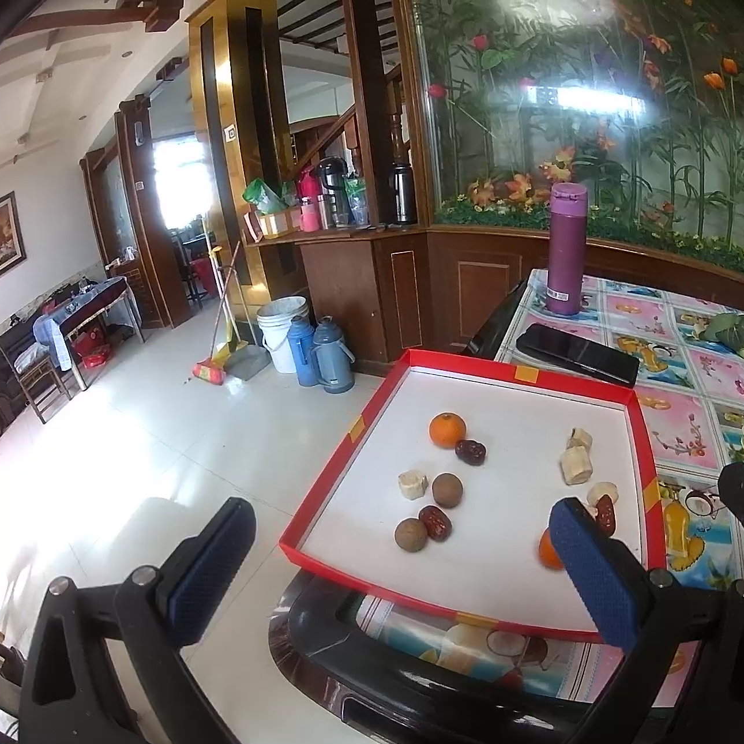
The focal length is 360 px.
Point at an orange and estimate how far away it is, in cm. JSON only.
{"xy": [446, 428], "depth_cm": 29.3}
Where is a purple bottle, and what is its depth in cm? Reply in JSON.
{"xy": [568, 196], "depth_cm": 42.8}
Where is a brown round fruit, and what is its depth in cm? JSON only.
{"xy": [446, 485], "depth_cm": 25.0}
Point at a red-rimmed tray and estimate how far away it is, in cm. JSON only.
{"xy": [485, 576], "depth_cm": 21.0}
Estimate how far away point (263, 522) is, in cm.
115.5
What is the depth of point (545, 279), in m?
0.656
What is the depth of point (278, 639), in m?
0.202
